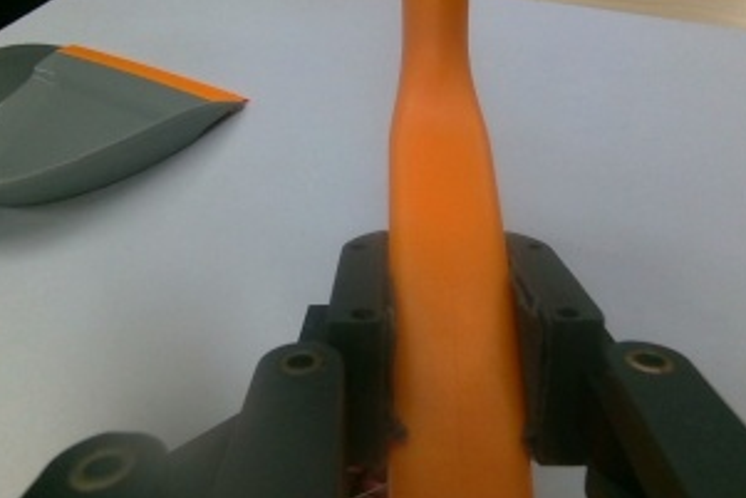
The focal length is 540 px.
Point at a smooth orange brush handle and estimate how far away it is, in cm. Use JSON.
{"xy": [462, 481], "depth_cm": 7.4}
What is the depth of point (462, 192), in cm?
9.5
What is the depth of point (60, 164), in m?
0.26
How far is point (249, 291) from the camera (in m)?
0.23
